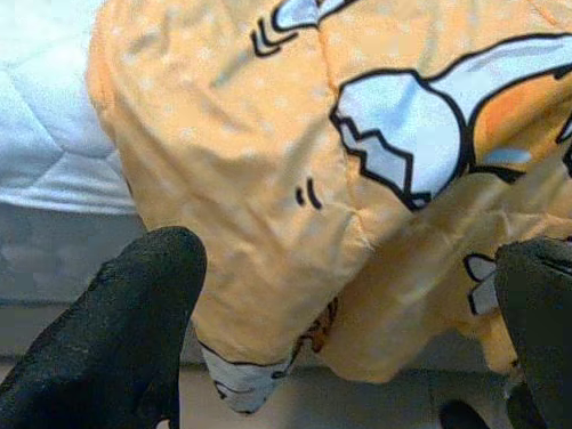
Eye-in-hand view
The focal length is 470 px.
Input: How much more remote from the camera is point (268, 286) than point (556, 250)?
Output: Point (268, 286) is 0.295 m farther back.
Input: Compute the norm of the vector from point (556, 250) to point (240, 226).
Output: Looks like 0.295 m.
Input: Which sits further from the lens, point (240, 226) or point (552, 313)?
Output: Point (240, 226).
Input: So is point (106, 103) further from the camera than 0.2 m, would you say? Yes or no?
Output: Yes.
